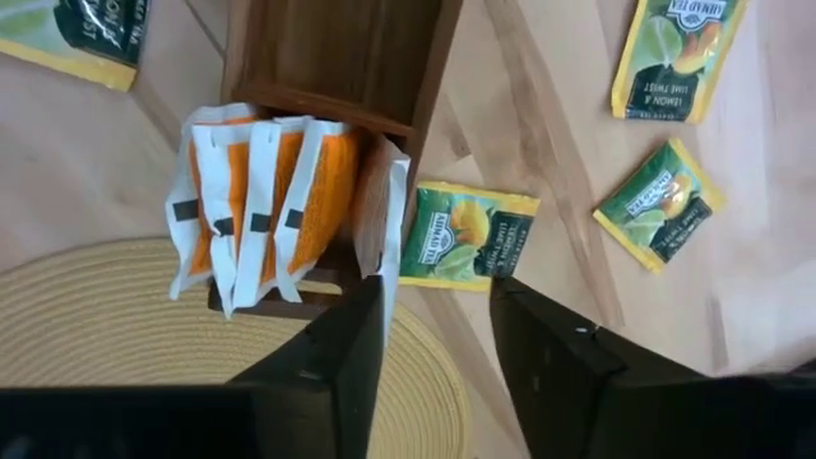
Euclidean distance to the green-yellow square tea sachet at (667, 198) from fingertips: 219 mm
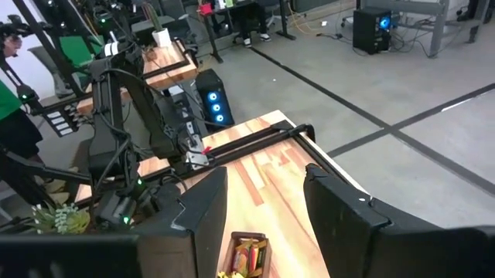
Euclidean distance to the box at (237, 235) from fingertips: 435 mm
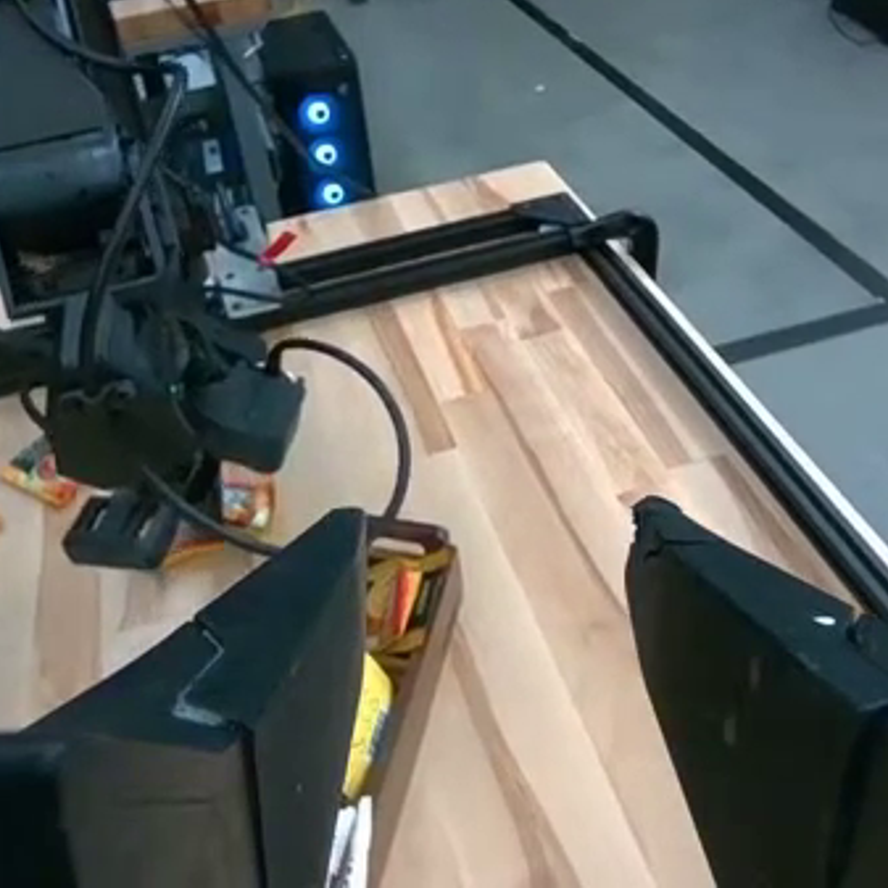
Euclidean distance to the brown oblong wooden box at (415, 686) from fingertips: 378 mm
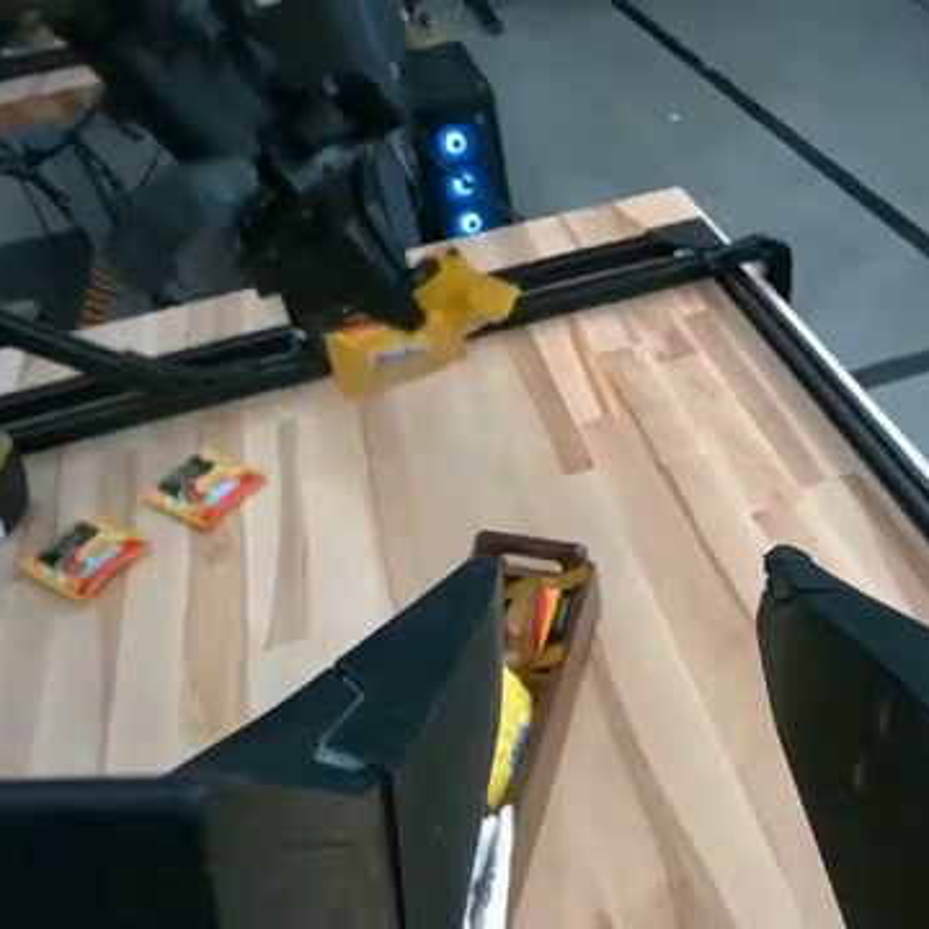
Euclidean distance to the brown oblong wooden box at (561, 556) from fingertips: 400 mm
